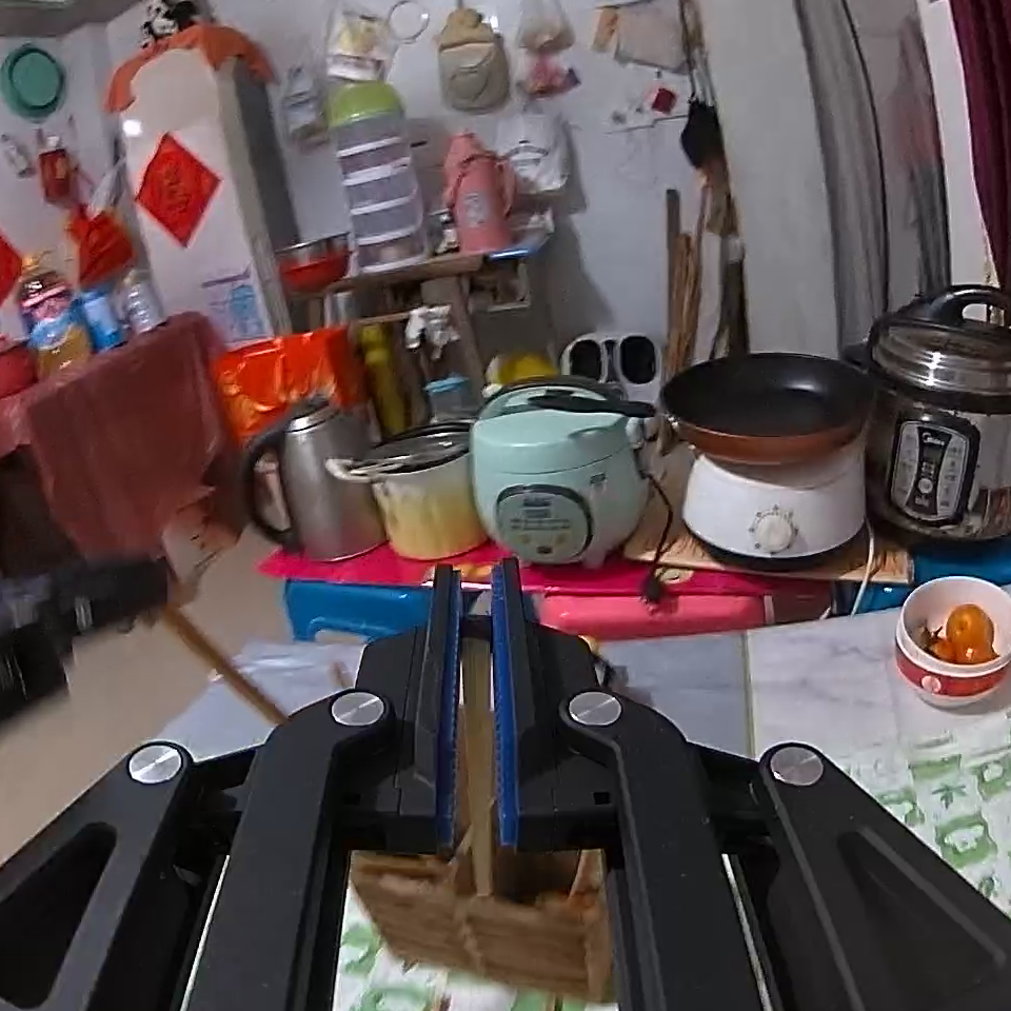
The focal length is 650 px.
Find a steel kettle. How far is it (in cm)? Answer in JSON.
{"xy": [333, 515], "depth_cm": 89.9}
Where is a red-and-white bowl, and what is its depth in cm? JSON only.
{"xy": [948, 687], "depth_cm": 37.7}
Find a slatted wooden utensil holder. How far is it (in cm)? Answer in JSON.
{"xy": [503, 914], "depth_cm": 24.7}
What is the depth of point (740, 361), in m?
0.776
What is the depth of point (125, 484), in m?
1.567
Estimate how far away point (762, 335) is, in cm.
193.5
